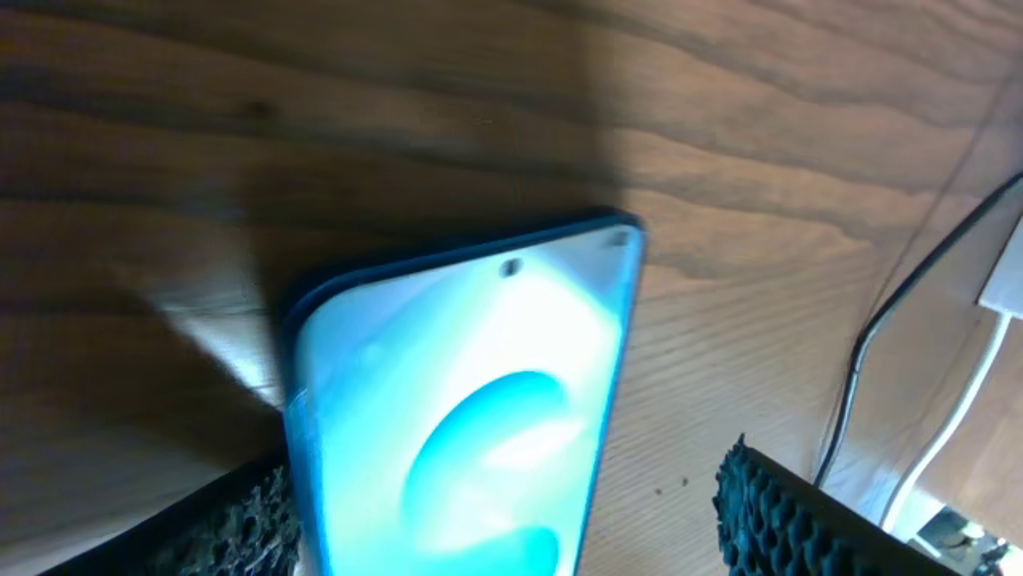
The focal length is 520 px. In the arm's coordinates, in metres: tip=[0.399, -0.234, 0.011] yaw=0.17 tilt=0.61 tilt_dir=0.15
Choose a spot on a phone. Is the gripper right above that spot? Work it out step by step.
Phone: pixel (456, 344)
Spot straight below the gripper: (480, 439)
Offset right in the image ≈ -0.005 m
Offset up in the image ≈ 0.024 m
Image right, in the arm's axes = (cos(yaw), sin(yaw)) = (cos(0.17), sin(0.17)) = (0.986, 0.169)
Image up, in the arm's axes = (-sin(yaw), cos(yaw)) = (-0.169, 0.986)
Move = offset right · image right + offset up · image up = -0.005 · (0.986, 0.169) + 0.024 · (-0.169, 0.986) = (-0.009, 0.023) m
Target = tip + move = (0.399, -0.234) + (-0.009, 0.023) = (0.390, -0.211) m
Distance to move = √((-0.009)² + 0.023²) = 0.025 m
Lined up (within 0.02 m)? 0.025 ≥ 0.02, so no
